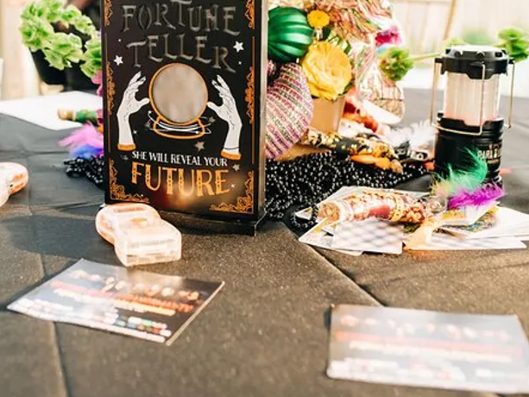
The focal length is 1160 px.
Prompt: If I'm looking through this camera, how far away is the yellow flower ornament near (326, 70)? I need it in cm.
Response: Its depth is about 167.2 cm.

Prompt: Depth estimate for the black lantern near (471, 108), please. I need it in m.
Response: Somewhere near 1.584 m.

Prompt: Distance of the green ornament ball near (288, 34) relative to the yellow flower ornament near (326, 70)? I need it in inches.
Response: That's roughly 3.5 in.

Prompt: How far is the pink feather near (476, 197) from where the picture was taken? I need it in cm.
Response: Depth: 153.4 cm.

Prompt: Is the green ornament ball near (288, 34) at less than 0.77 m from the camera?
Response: no

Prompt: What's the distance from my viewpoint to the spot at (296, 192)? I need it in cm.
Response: 162.9 cm, roughly.

